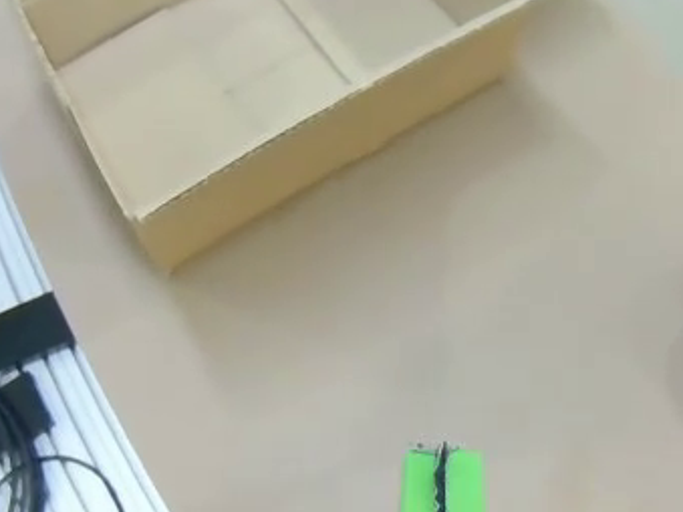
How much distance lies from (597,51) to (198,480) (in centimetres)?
52.3

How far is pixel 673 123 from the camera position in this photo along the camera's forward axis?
0.619 m

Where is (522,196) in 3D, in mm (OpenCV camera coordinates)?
(150, -50, 591)

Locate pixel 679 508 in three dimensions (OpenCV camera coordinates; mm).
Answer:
(253, 190, 484)

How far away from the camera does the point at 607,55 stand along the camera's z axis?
652 mm

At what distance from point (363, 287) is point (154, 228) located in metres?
0.166

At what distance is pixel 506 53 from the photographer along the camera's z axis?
600mm

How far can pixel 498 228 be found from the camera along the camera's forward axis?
579 mm

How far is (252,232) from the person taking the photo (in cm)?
58.2

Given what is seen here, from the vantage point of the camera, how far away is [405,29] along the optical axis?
664 mm

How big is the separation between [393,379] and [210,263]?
171 millimetres

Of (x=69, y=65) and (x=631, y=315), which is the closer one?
(x=631, y=315)

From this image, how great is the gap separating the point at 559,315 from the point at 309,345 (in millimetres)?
195

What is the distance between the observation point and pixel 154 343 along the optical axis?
21.51 inches

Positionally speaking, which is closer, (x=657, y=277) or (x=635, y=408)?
(x=635, y=408)

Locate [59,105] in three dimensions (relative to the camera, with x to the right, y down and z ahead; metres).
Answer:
(-0.265, -0.141, 0.639)

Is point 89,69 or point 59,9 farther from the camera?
point 89,69

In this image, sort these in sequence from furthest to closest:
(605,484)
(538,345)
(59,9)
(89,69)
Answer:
1. (89,69)
2. (59,9)
3. (538,345)
4. (605,484)

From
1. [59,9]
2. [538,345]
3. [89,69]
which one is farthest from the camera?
[89,69]

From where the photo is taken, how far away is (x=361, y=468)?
0.505m

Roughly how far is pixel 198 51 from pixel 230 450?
365 mm

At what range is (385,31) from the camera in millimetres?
662

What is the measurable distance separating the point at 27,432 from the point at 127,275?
0.222 meters
